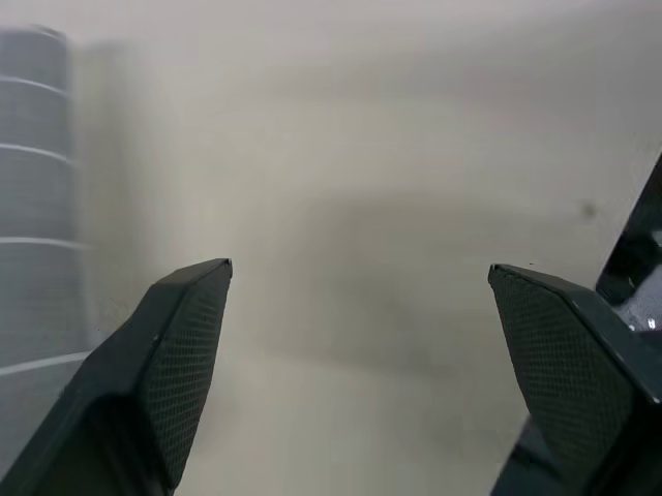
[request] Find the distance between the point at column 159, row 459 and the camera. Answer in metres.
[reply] 0.062
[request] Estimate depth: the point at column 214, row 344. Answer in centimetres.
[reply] 9.0
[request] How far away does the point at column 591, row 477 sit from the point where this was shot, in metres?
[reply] 0.064
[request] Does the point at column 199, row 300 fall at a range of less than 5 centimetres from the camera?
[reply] No
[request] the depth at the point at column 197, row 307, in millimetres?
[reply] 77
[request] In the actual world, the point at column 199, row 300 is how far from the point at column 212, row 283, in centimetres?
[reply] 1.1
